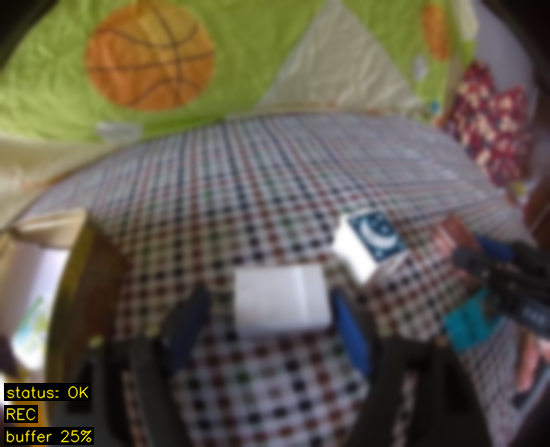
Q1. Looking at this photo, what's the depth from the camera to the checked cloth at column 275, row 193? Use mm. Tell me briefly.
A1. About 177 mm.

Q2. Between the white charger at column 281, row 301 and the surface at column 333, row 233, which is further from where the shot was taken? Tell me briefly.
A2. The surface at column 333, row 233 is further away.

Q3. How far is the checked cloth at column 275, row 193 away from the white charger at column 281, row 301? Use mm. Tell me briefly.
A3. I get 104 mm.

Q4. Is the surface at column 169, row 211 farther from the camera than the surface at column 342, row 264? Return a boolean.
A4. True

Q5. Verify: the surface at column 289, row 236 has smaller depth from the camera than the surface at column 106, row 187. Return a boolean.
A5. True

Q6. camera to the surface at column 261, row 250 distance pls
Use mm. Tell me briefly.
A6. Roughly 142 mm from the viewpoint.

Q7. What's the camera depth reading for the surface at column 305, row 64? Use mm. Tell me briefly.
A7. The surface at column 305, row 64 sits about 216 mm away.

